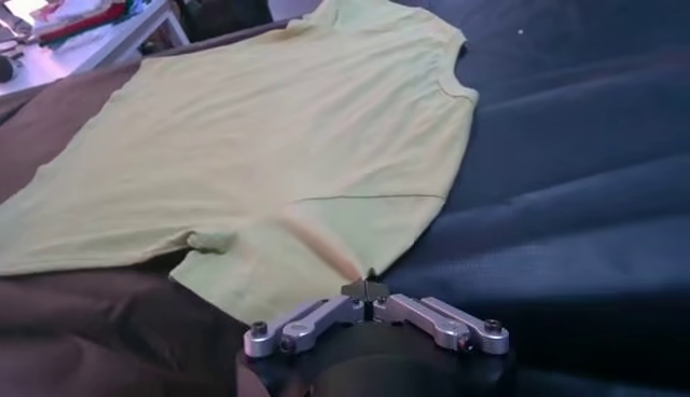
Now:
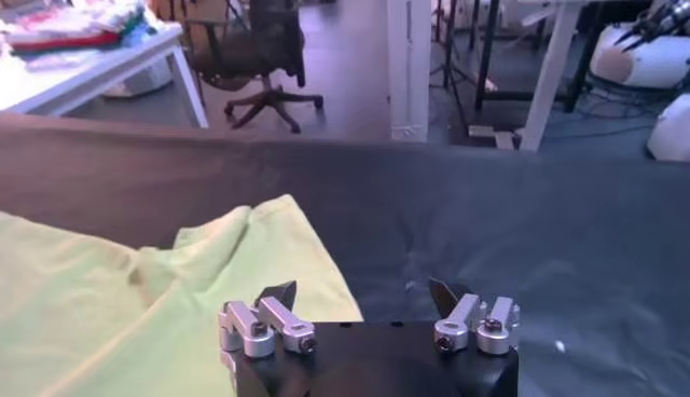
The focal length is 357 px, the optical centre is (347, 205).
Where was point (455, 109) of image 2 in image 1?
hidden
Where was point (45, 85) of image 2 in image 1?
[87, 55]
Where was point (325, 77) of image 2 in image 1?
hidden
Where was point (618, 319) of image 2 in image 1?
[552, 14]
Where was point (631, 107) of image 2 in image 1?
out of view
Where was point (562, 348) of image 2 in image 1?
[522, 33]
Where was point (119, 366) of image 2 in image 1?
[270, 119]
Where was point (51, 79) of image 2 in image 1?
[87, 51]
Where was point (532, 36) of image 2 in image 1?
out of view
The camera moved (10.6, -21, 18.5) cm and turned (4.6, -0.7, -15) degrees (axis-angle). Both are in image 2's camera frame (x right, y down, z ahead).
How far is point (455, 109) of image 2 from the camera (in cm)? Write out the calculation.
Same point in image 1: hidden, so can't triangulate
Depth: about 205.8 cm
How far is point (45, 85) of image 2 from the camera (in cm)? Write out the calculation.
Same point in image 1: (87, 55)
Lens distortion: small
Without the rotation = (87, 55) rotated by (-4.6, 0.7, 15) degrees = (145, 30)
Disparity in x = 145 - 45 = 100 px
Pixels from centre = 145 - 347 = -202 px
Depth = (focal length * move right - pixels from centre * move ahead) / disparity = (357 * 10.6 - (-202) * 18.5) / 100 = (3784.2 - (-3737)) / 100 = 7521.2 / 100 = 75.2 cm
